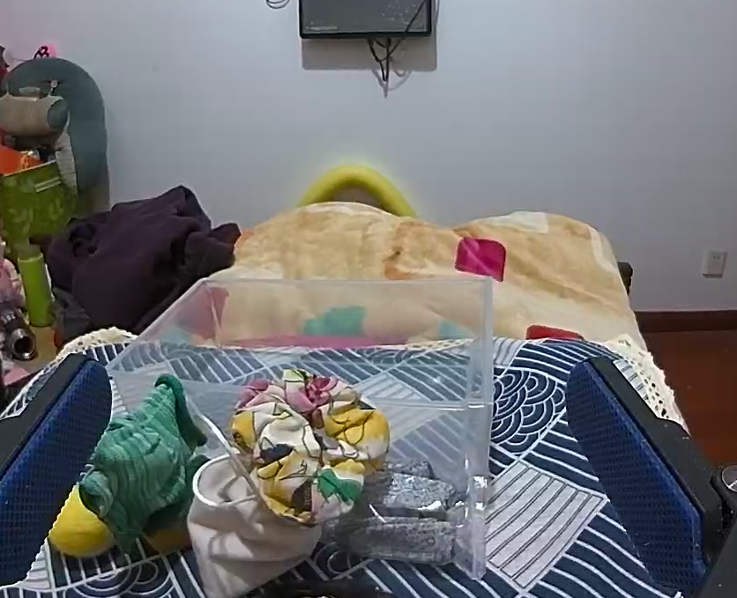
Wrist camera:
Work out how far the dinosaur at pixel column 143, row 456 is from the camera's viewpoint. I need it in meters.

about 0.263 meters

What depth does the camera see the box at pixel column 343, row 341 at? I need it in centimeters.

about 47.4 centimeters

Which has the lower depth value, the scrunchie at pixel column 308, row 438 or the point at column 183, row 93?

the scrunchie at pixel column 308, row 438

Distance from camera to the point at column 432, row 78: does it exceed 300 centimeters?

nope

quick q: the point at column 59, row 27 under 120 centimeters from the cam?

nope

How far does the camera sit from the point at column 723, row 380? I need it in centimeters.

about 143.5 centimeters

